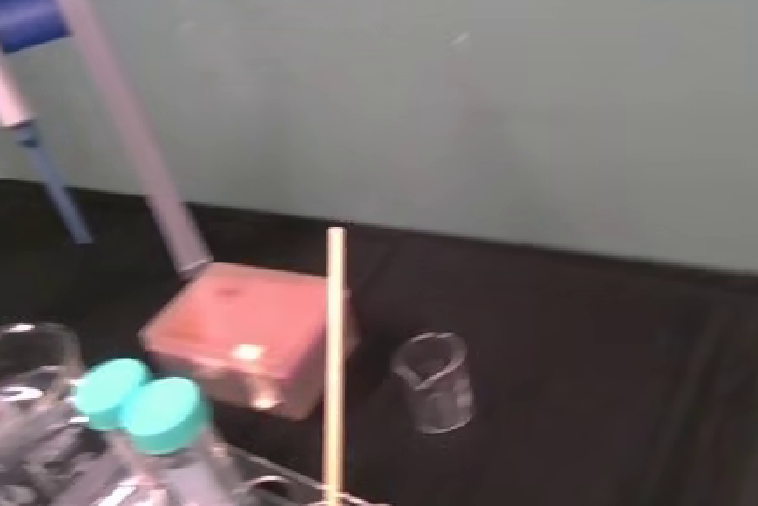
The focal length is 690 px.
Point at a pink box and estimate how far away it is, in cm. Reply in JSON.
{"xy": [241, 332], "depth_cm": 44.2}
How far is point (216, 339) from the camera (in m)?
0.441
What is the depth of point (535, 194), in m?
0.852
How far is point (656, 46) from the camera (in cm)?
67.4
